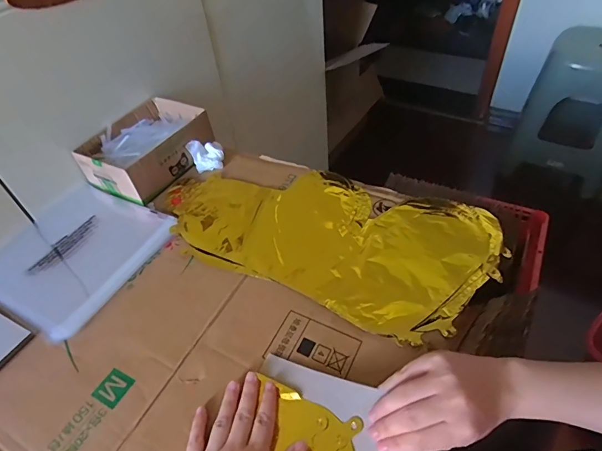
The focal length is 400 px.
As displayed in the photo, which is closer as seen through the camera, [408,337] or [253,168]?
[408,337]

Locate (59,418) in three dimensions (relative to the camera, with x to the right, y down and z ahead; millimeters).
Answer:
(-245, 196, 406)

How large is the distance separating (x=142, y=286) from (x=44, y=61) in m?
0.412

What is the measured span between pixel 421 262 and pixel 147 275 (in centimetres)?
35.6

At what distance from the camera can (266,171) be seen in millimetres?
658

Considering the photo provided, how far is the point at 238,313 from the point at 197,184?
0.256m

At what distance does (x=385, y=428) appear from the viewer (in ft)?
1.094

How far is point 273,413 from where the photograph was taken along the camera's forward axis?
0.381 m

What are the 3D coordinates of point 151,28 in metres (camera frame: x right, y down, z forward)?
(-0.265, -0.348, 0.706)

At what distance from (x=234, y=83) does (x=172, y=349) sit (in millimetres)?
1445

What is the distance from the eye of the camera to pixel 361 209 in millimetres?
580

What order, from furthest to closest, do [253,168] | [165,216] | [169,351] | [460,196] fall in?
[460,196] > [253,168] > [165,216] > [169,351]

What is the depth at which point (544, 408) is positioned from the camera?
13.69 inches

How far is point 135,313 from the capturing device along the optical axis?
19.17 inches

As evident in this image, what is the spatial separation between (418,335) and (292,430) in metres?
0.165

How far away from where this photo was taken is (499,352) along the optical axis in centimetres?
67.3

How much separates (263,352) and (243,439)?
0.094m

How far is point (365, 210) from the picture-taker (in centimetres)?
57.6

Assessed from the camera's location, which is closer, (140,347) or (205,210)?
(140,347)

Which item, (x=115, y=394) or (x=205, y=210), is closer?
(x=115, y=394)

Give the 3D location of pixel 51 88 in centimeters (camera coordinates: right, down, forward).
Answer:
(-40.5, -22.2, 64.9)

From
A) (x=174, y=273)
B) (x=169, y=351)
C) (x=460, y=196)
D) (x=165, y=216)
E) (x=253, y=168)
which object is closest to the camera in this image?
(x=169, y=351)

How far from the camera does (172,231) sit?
0.573 m
